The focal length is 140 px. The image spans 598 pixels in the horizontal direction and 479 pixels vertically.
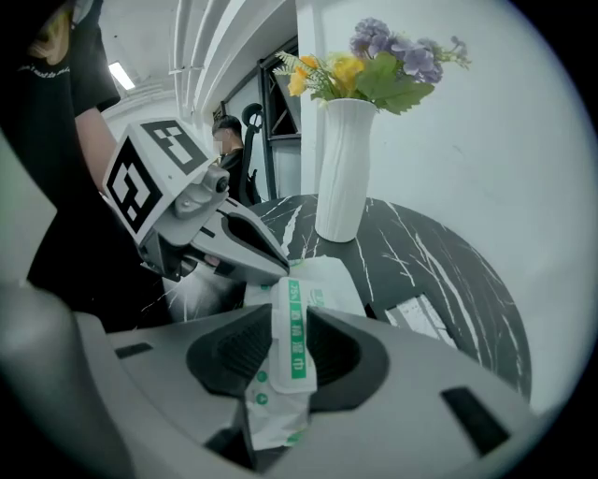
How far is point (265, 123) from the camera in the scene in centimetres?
114.8

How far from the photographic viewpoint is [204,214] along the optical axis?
0.376ft

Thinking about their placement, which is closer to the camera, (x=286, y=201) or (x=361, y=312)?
(x=361, y=312)

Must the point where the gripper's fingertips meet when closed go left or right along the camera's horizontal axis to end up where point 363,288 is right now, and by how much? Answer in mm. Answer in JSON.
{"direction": "right", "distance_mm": 109}

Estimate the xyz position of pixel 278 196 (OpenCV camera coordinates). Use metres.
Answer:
(-0.191, -0.514, 1.686)

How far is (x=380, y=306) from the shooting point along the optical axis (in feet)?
0.512

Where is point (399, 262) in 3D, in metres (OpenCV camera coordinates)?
(0.194, 0.044, 0.222)

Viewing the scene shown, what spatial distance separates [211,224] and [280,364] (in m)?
0.143

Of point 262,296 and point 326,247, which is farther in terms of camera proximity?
point 326,247

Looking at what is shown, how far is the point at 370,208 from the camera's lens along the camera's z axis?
396mm

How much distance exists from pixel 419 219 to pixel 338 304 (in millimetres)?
411

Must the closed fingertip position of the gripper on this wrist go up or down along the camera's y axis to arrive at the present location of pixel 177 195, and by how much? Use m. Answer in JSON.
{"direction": "up", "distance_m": 0.079}

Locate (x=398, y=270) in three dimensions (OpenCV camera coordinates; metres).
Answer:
(0.180, 0.056, 0.208)

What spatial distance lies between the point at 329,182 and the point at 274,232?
0.154 m

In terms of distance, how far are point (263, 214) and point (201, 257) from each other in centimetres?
26.6

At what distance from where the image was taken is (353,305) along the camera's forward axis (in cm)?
13.0

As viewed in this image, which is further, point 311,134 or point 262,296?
point 311,134

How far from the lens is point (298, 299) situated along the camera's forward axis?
0.426ft

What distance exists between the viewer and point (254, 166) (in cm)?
160.1

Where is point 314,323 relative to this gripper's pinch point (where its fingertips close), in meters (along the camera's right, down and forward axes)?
(0.022, 0.012, -0.009)

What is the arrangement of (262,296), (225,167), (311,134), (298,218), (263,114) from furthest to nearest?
1. (263,114)
2. (225,167)
3. (311,134)
4. (298,218)
5. (262,296)

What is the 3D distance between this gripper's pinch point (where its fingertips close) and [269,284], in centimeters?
4.8

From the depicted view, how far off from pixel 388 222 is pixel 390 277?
191 millimetres

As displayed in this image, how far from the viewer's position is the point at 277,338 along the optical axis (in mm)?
112

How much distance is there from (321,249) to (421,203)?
417mm

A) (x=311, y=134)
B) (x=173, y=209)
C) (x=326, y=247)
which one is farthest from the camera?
(x=311, y=134)

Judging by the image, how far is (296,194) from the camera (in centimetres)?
141.6
